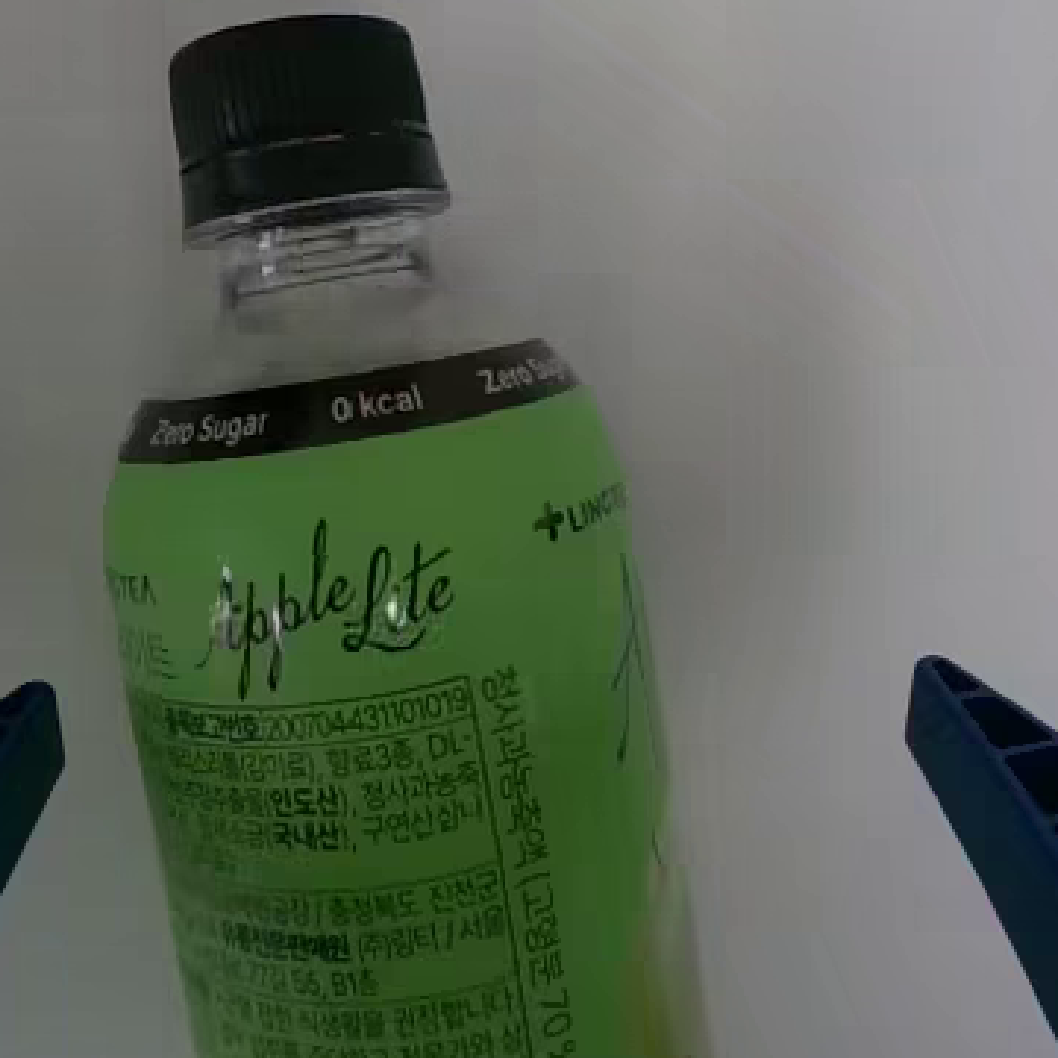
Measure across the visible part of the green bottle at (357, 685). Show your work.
Physical size ≈ 5.9 cm
Opposite edges: (132, 719), (646, 642)
Apparent size = √((646 − 132)² + (719 − 642)²) = 520 px
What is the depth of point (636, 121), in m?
0.186
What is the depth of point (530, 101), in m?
0.182
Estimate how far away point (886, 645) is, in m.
0.199
